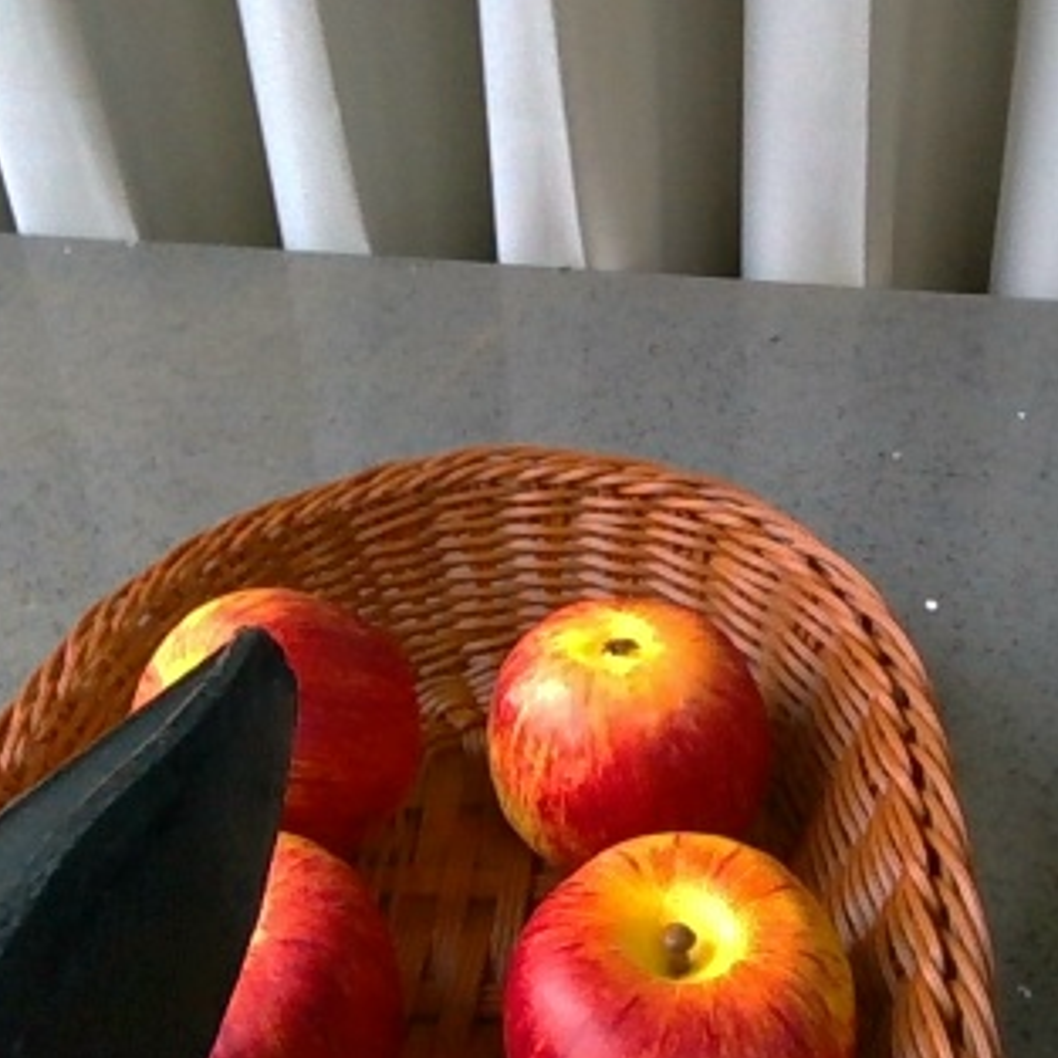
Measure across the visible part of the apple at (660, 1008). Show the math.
True size: about 6.8 cm
Opposite edges: (505, 1008), (853, 1008)
Size in pixels = 853 - 505 = 348 px
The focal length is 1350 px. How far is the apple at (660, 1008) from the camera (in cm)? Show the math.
Depth = focal length * true size / size in pixels = 1350 * 6.8 / 348 = 26.4 cm
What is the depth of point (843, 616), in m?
0.362
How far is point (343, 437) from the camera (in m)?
0.569
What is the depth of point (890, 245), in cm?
67.2
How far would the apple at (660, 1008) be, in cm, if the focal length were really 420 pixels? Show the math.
Depth = focal length * true size / size in pixels = 420 * 6.8 / 348 = 8.2 cm
